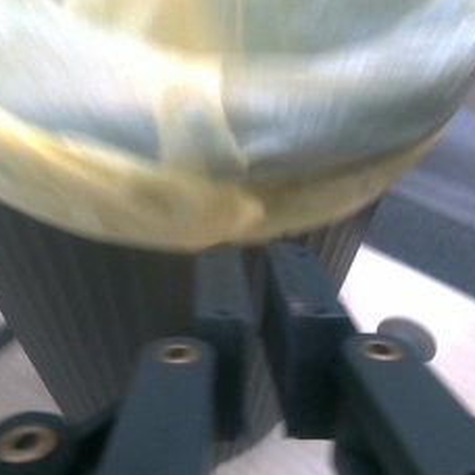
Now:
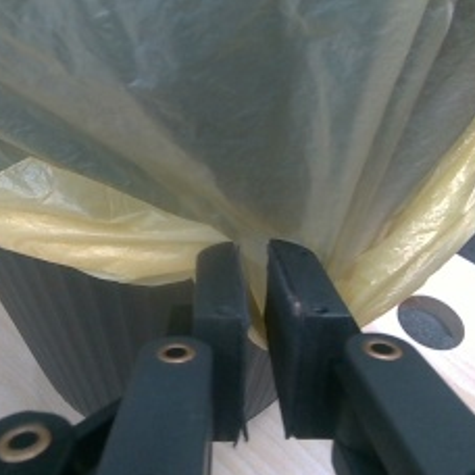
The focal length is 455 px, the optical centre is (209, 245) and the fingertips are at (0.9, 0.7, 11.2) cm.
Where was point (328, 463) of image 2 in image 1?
[327, 473]
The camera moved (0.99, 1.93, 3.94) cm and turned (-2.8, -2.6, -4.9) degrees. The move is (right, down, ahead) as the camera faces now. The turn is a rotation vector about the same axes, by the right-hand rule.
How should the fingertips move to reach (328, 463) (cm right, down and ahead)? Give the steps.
Match in image 1: (327, 473)
Lens distortion: small
Without the rotation = (327, 473) rotated by (2.8, 2.6, 4.9) degrees = (327, 458)
Shift in y = 458 - 463 = -5 px, too small to triangulate
Depth: about 26.7 cm
Right of the camera = (x - centre x) * depth / focal length = (328 - 209) * 26.7 / 455 = 7.0 cm
Down from the camera = (y - centre y) * depth / focal length = (463 - 245) * 26.7 / 455 = 12.8 cm
Offset = (right, down, depth) - fingertips = (7.0, 12.8, 26.7) - (0.9, 0.7, 11.2) = (6.1, 12.1, 15.5) cm
Is that point where the fingertips would close? no
